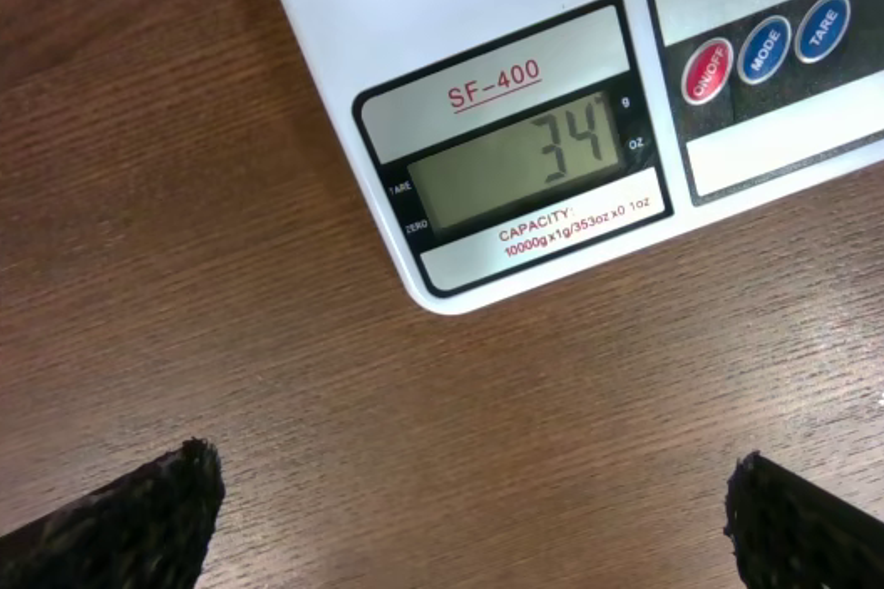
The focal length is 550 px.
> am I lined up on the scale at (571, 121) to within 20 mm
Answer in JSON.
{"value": false}
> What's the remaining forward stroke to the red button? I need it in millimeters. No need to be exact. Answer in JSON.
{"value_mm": 73}
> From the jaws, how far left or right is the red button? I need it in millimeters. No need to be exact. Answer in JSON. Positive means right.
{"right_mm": 56}
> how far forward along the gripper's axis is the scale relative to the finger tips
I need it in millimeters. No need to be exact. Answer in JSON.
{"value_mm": 70}
